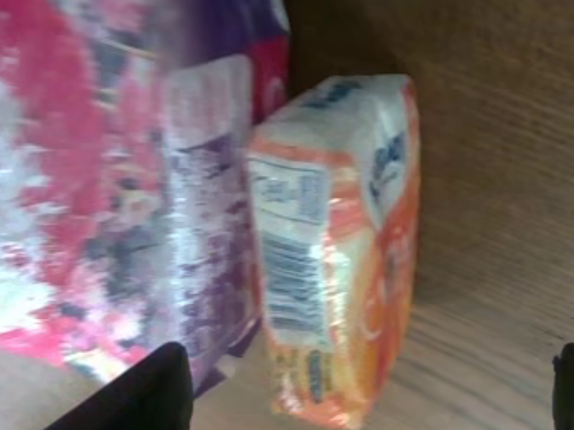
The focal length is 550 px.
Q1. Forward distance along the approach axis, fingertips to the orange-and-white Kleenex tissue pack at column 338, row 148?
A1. 1.0 inches.

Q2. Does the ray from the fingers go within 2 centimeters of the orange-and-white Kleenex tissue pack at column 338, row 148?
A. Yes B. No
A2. B

